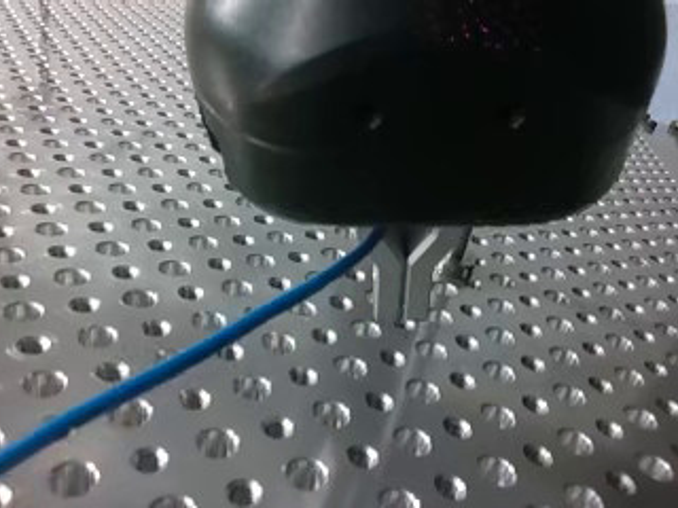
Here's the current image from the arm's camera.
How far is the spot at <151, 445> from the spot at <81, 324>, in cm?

4.5 cm.

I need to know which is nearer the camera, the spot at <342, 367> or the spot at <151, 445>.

The spot at <151, 445>.

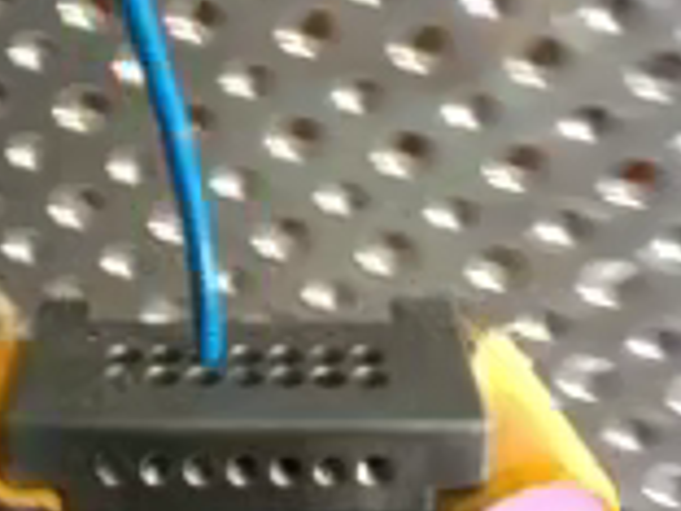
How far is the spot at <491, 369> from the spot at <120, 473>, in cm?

4.0 cm.

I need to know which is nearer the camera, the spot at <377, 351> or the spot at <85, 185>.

The spot at <377, 351>.

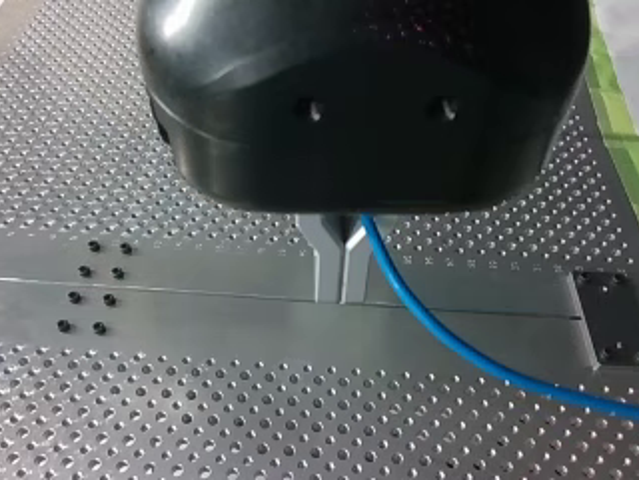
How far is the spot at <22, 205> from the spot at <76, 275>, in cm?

11.6 cm.

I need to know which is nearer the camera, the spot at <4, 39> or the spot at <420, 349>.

The spot at <420, 349>.

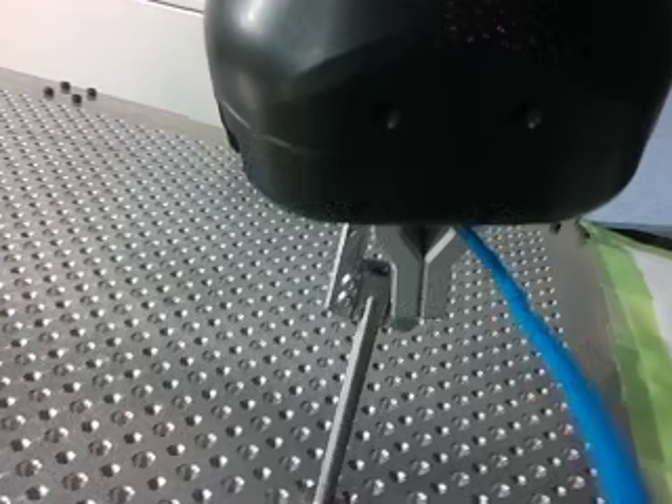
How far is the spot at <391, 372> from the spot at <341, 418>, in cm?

12.5 cm.

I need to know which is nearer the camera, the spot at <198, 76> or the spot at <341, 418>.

The spot at <341, 418>.

